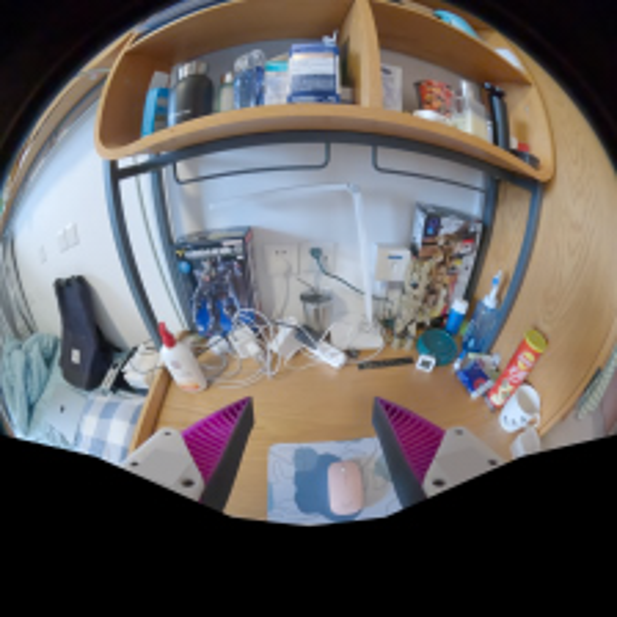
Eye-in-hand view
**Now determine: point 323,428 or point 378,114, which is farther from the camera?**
Point 323,428.

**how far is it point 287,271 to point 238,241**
Approximately 17.3 centimetres.

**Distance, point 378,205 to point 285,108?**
Approximately 40.0 centimetres.

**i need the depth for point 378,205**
Approximately 55.2 centimetres.

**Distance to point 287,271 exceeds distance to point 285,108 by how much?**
Approximately 43.9 centimetres.

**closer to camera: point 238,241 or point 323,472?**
Point 323,472.

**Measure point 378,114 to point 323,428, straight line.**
Approximately 55.4 centimetres.

